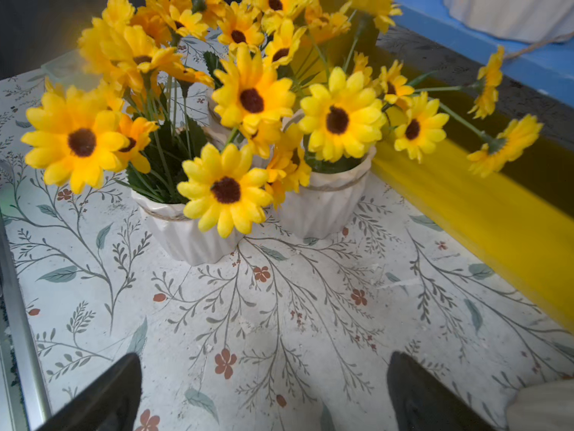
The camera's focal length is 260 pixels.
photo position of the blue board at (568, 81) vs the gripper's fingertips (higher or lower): higher
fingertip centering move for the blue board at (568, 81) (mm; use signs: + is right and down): [177, -91]
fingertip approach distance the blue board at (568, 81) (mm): 110
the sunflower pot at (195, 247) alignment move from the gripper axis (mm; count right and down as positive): [-65, 25]
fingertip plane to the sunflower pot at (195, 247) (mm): 121
